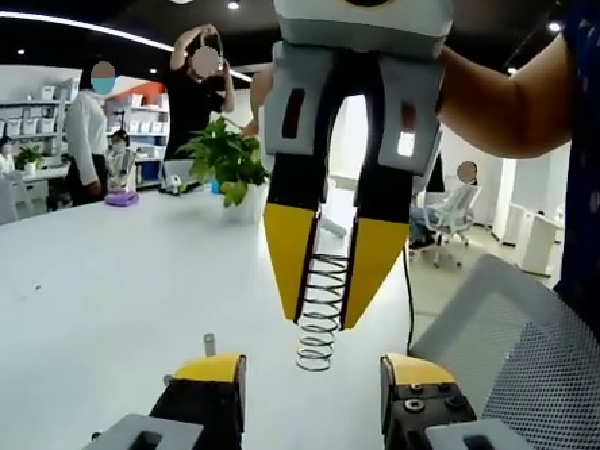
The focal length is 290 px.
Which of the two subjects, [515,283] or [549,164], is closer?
[515,283]

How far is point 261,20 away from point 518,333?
489.4cm

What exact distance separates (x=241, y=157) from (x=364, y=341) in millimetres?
650

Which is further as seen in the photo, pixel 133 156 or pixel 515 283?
pixel 133 156

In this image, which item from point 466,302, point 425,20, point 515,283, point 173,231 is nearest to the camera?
point 425,20

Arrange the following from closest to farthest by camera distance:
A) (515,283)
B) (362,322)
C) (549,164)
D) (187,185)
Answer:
(515,283), (362,322), (187,185), (549,164)

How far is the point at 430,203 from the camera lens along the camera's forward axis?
10.637ft

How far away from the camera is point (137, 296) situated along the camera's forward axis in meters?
0.42

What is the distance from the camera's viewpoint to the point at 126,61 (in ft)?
14.91

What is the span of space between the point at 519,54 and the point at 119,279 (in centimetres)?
521.2

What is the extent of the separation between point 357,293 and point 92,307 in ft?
1.46

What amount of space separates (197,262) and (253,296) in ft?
0.61

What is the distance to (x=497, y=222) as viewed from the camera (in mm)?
4196

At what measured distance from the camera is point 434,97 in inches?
4.45

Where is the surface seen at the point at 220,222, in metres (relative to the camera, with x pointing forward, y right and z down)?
(0.920, -0.261, -0.009)

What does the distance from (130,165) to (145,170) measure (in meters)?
3.55

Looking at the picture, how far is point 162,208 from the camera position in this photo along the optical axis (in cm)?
104.4

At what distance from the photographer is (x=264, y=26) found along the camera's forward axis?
3850 mm

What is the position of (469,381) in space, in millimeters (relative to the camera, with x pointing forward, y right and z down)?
(222, 171, 162)

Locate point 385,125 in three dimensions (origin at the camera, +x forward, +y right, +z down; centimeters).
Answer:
(11.5, 3.7, -4.4)

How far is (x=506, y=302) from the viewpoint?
236mm

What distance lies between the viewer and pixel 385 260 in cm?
10.9

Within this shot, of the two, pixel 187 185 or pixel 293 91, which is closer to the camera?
pixel 293 91
